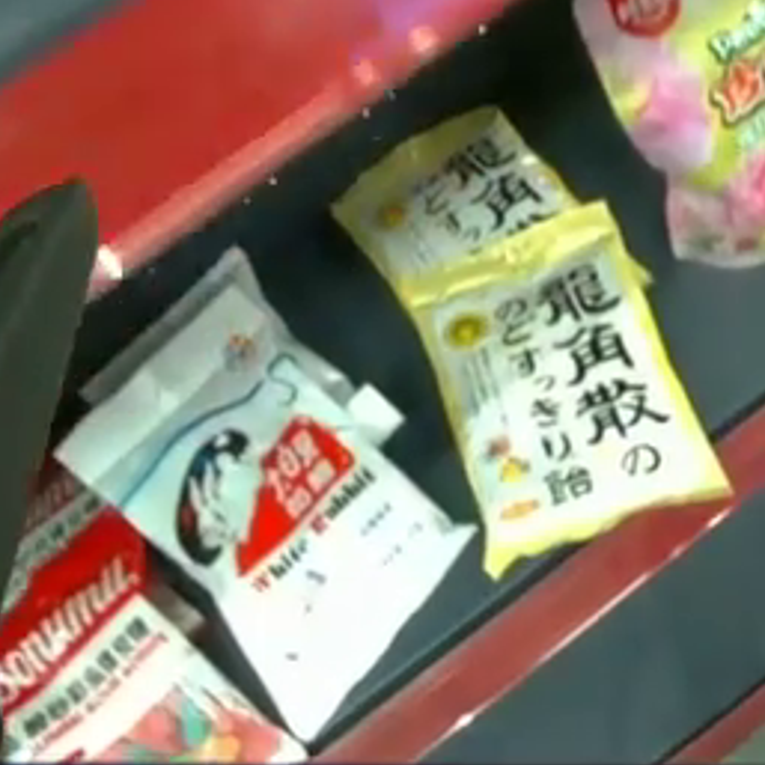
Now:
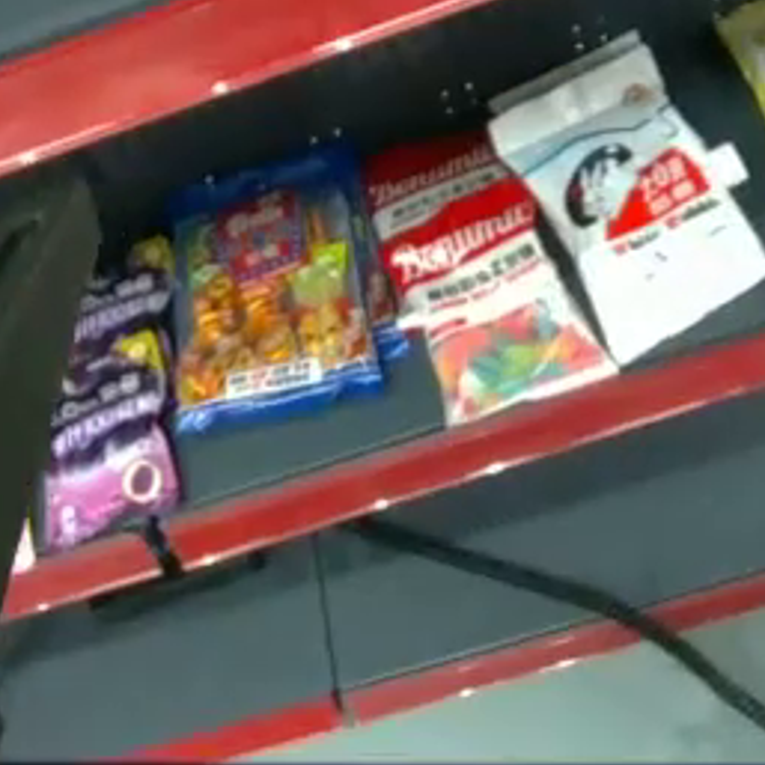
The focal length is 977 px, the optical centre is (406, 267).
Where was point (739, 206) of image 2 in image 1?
[400, 468]
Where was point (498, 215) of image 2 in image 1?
[94, 583]
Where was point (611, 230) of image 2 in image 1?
[244, 559]
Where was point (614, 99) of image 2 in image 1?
[215, 364]
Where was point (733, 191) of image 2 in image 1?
[388, 449]
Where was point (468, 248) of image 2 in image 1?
[64, 643]
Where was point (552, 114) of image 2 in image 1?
[139, 408]
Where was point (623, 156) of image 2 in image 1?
[238, 446]
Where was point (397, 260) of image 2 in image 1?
out of view
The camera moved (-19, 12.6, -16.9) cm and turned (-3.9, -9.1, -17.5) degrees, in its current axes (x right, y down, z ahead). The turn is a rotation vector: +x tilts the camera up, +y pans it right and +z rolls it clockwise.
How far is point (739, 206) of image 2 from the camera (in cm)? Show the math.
In image 1: (400, 468)
Lens distortion: small
Corrected for the turn = (400, 468) rotated by (3.9, 9.1, 17.5) degrees = (503, 414)
Shift in x = 503 - 739 = -236 px
Pixels from centre = 503 - 406 = 97 px
Depth = (focal length × move right - pixels from centre × move ahead) / shift = (977 × (-19) - 97 × (-16.9)) / (-236) = (-18563 - (-1639.3)) / (-236) = -16923.7 / (-236) = 71.7 cm
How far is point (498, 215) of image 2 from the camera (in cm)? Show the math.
In image 1: (94, 583)
Lens distortion: small
Corrected for the turn = (94, 583) rotated by (3.9, 9.1, 17.5) degrees = (194, 422)
Shift in x = 194 - 498 = -304 px
Pixels from centre = 194 - 406 = -212 px
Depth = (focal length × move right - pixels from centre × move ahead) / shift = (977 × (-19) - (-212) × (-16.9)) / (-304) = (-18563 - 3582.8) / (-304) = -22145.8 / (-304) = 72.8 cm
